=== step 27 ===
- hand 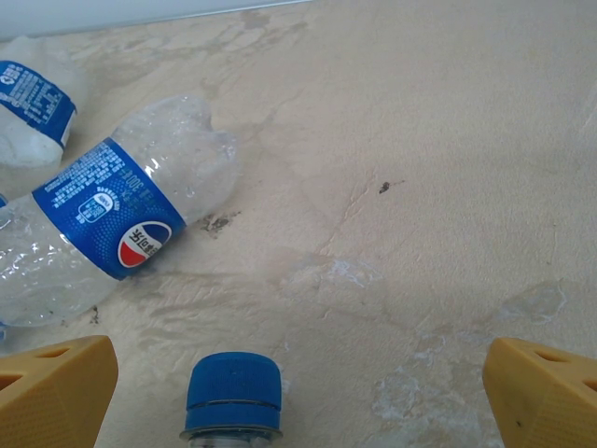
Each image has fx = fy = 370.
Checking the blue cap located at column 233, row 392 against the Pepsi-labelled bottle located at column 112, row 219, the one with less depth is the blue cap.
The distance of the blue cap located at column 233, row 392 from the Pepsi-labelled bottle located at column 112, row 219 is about 4 inches.
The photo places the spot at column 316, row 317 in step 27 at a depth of 6 inches.
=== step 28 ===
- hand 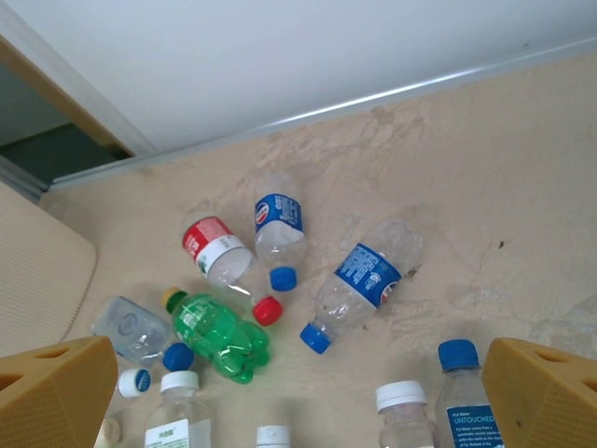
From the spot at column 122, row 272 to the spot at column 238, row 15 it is 17 inches.
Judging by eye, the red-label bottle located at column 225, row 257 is 17 inches from the camera.
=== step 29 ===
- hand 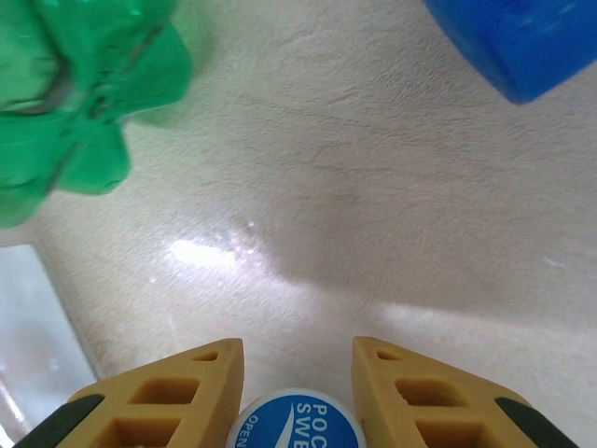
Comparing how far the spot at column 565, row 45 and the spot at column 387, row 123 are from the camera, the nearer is the spot at column 565, row 45.
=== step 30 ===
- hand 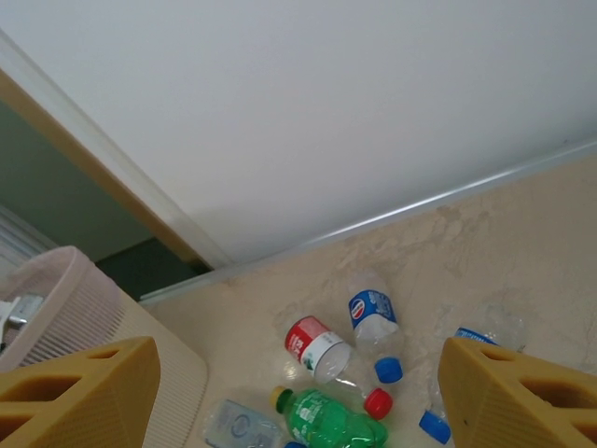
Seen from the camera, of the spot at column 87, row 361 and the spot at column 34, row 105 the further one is the spot at column 34, row 105.
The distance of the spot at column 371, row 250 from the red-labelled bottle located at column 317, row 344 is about 9 inches.
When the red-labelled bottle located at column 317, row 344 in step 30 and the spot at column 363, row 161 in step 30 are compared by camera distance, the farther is the spot at column 363, row 161 in step 30.
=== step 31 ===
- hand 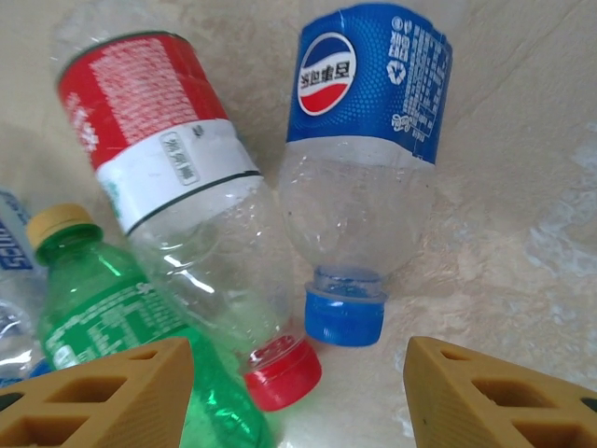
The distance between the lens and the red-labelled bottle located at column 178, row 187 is 5 inches.
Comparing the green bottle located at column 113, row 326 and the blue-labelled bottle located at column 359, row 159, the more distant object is the green bottle.
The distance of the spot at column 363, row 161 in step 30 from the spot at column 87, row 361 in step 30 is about 26 inches.
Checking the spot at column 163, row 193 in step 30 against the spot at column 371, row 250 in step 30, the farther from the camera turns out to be the spot at column 163, row 193 in step 30.
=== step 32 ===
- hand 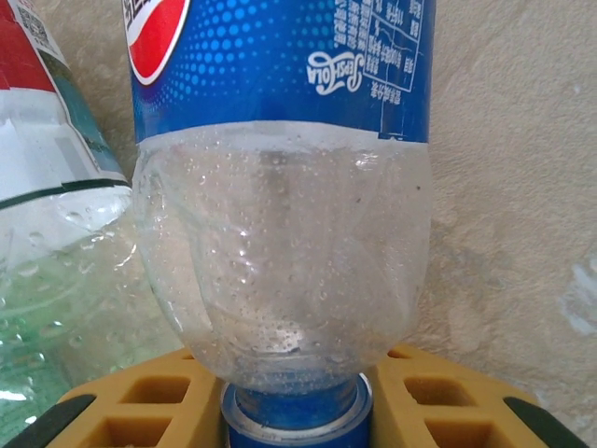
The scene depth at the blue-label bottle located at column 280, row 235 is 2 inches.
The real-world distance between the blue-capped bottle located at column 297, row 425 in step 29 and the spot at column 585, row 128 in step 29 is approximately 3 inches.
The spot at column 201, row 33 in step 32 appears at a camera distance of 2 inches.
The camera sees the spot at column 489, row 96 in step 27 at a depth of 9 inches.
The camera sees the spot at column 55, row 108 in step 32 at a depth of 3 inches.
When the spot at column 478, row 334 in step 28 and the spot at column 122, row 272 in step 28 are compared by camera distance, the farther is the spot at column 122, row 272 in step 28.
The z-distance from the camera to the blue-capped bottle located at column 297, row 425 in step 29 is 3 inches.
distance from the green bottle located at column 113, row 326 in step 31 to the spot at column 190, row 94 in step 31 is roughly 4 inches
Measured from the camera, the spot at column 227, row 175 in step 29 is 4 inches away.
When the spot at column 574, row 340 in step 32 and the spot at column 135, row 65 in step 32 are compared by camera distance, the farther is the spot at column 574, row 340 in step 32.
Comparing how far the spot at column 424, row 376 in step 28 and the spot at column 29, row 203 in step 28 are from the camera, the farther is the spot at column 29, row 203 in step 28.
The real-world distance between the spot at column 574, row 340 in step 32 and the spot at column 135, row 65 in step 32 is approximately 4 inches.
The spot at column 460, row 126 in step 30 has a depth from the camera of 24 inches.
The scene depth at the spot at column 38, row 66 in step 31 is 10 inches.
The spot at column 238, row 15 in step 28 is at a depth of 22 inches.
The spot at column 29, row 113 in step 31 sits 10 inches from the camera.
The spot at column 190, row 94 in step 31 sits 6 inches from the camera.
